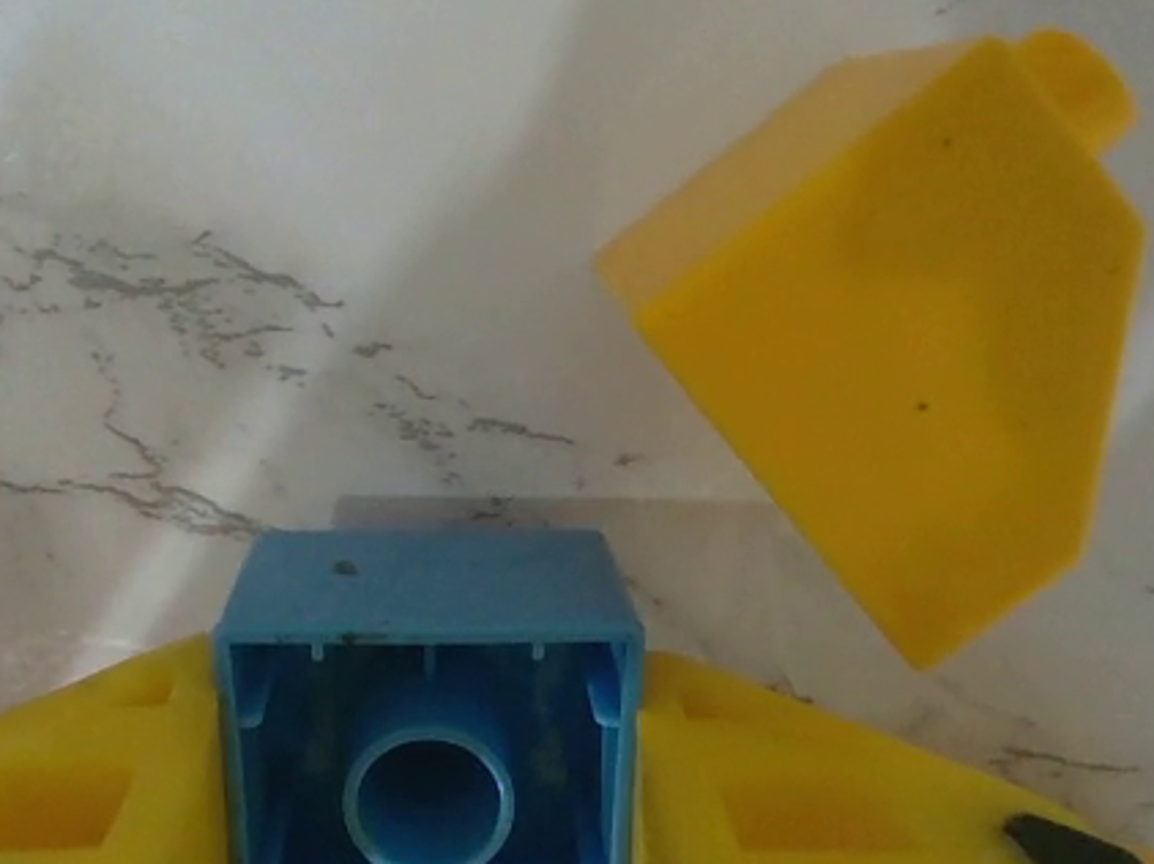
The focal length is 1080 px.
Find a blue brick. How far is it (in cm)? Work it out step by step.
Location: (433, 687)
Edge pixels: (225, 735), (633, 735)
Size in pixels = 633 − 225 = 408 px
True size ≈ 3.0 cm
Distance from the camera = focal length × true size ÷ size in pixels = 1080 × 3.0 ÷ 408 = 7.9 cm
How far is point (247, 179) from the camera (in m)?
0.101
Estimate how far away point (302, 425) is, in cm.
10.4
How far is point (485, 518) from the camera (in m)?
0.104
